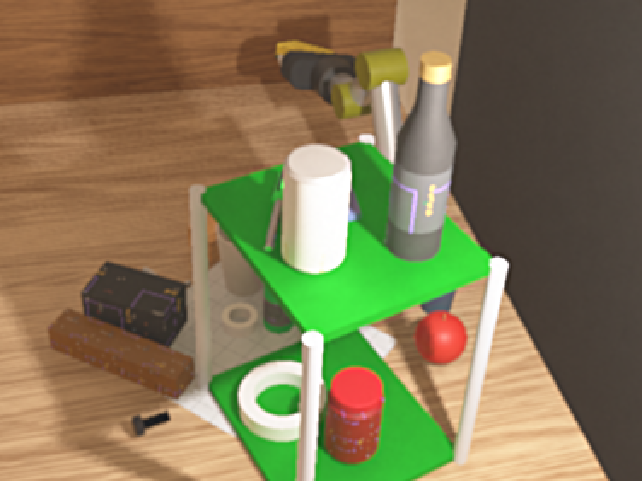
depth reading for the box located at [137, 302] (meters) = 1.3
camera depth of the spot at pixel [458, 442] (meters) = 1.2
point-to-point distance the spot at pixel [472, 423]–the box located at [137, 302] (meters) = 0.5
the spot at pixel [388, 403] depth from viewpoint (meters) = 1.3
